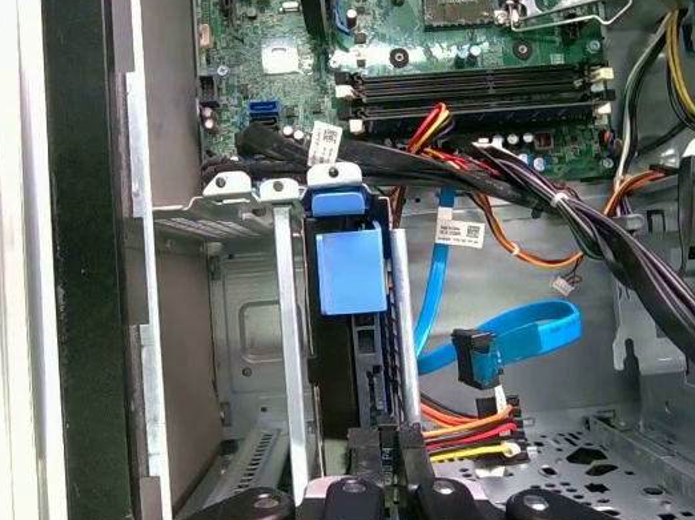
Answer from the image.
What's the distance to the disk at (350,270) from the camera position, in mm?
168
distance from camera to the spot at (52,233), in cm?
15.1
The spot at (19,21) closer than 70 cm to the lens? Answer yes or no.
yes
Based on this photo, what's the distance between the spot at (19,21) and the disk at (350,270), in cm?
30.4
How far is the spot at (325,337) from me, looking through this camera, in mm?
172
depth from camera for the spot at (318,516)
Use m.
0.106
